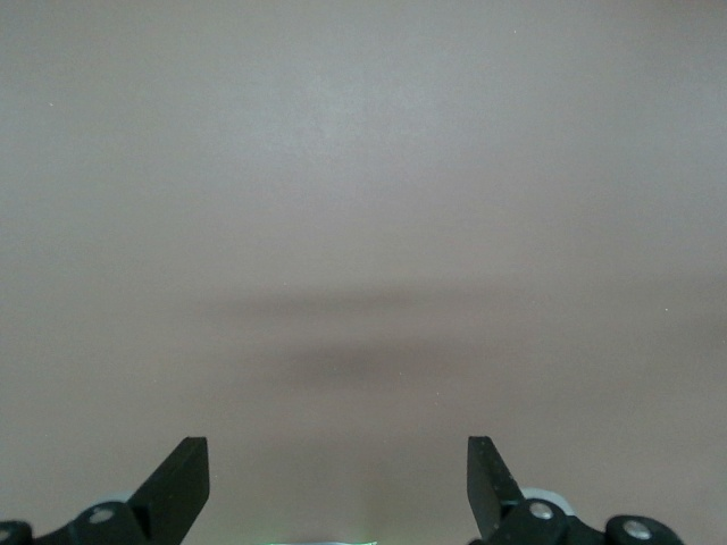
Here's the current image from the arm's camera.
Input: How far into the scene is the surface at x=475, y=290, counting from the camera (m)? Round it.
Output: ~0.59 m
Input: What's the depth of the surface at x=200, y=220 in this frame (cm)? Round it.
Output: ~56 cm
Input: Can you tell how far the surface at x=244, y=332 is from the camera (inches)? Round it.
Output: ~23 in
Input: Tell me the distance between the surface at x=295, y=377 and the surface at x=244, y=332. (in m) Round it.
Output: ~0.09 m
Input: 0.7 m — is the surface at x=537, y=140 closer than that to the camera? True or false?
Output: true
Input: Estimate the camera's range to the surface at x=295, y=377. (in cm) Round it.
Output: ~61 cm
